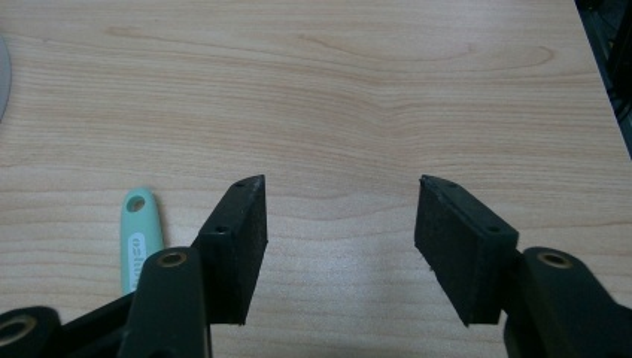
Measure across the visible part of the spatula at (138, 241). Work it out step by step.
True size ≈ 1.7 cm
Edges: (119, 241), (163, 241)
Size in pixels = 163 - 119 = 44 px
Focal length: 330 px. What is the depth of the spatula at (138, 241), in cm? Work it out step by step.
Depth = focal length · true size / size in pixels = 330 · 1.7 / 44 = 12.8 cm
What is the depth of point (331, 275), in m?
0.13
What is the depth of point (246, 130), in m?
0.16
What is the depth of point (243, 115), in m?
0.17
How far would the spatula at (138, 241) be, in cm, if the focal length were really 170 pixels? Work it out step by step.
Depth = focal length · true size / size in pixels = 170 · 1.7 / 44 = 6.6 cm
